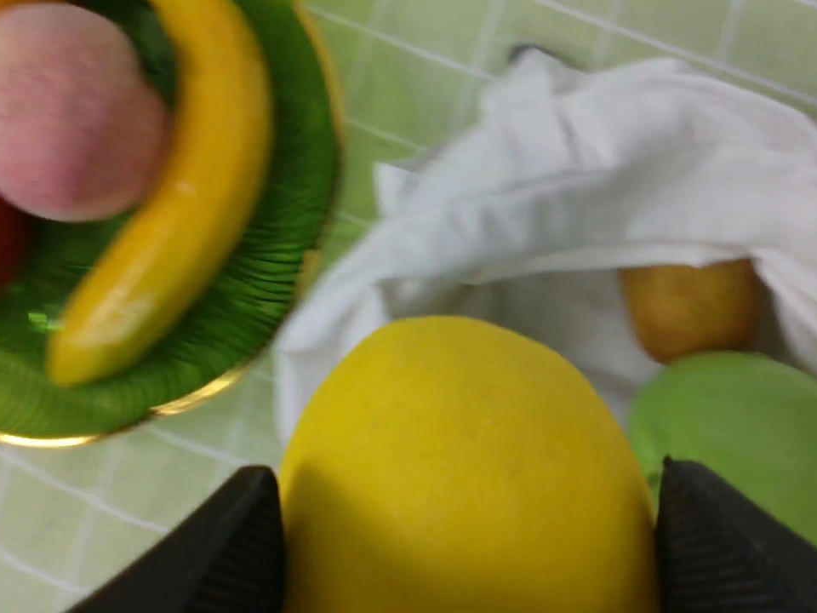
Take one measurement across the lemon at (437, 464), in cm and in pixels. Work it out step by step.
Actual size ≈ 5.5 cm
Endpoints: (282, 464), (638, 464)
Apparent size = 638 - 282 = 356 px
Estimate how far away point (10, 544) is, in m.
0.333
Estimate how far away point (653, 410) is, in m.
0.244
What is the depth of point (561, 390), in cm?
11.8
